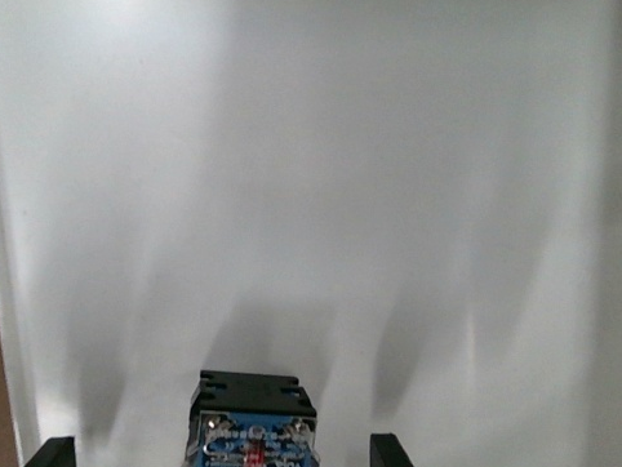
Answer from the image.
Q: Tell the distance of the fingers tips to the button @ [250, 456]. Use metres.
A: 0.032 m
